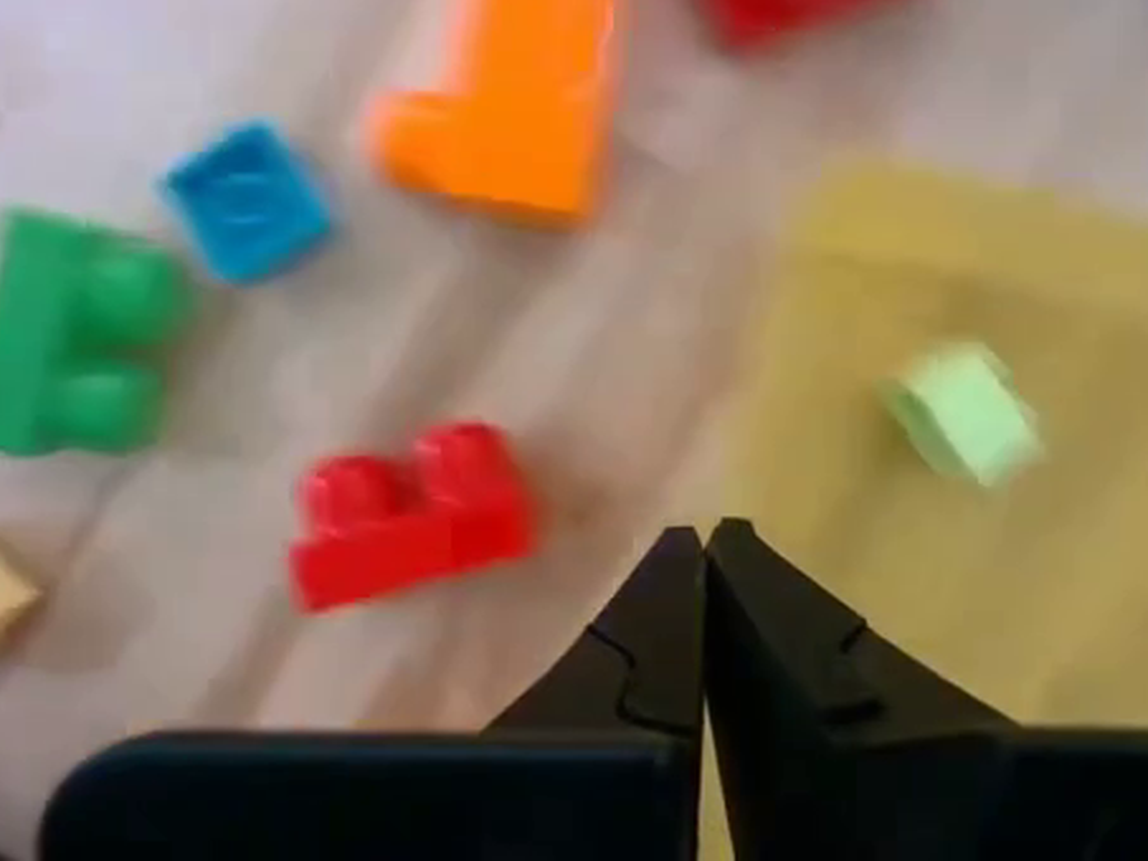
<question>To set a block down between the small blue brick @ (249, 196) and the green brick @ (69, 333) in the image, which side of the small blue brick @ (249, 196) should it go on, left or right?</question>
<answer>left</answer>
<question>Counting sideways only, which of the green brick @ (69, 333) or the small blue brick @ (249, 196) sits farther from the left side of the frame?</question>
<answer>the small blue brick</answer>
